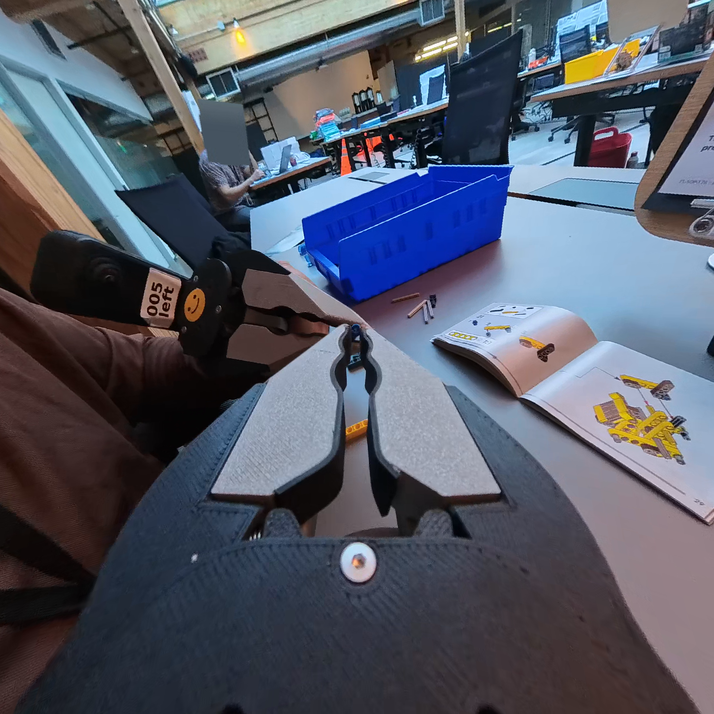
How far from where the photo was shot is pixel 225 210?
9.191ft

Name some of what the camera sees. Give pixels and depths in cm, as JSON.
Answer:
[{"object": "yellow beam", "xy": [356, 428], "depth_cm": 27.2}, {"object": "open instruction booklet", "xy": [560, 386], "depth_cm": 24.4}, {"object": "seated person", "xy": [228, 181], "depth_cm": 272.6}, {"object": "blue bin", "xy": [405, 235], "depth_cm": 41.9}, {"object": "brown sleeve", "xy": [77, 386], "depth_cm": 28.9}]

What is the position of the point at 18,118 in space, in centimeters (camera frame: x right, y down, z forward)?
(-350.1, -246.3, 309.8)

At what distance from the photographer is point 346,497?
231mm

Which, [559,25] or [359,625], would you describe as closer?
[359,625]

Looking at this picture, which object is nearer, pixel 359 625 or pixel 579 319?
pixel 359 625

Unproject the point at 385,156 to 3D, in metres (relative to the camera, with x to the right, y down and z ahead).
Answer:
(0.428, -3.010, 4.502)

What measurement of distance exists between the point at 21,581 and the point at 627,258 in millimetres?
617

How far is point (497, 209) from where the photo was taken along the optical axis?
45.3 cm

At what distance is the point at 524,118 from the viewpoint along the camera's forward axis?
4.732 m

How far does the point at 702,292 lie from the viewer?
0.941 ft

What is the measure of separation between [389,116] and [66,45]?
172.41 inches

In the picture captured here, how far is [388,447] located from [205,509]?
42 mm

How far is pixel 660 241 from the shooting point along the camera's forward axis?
1.203ft

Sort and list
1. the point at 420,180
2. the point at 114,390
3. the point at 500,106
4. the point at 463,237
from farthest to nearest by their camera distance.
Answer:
the point at 500,106 → the point at 420,180 → the point at 463,237 → the point at 114,390

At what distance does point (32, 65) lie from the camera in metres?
3.131

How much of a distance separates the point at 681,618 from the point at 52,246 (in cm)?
35.9

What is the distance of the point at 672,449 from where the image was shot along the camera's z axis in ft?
0.628
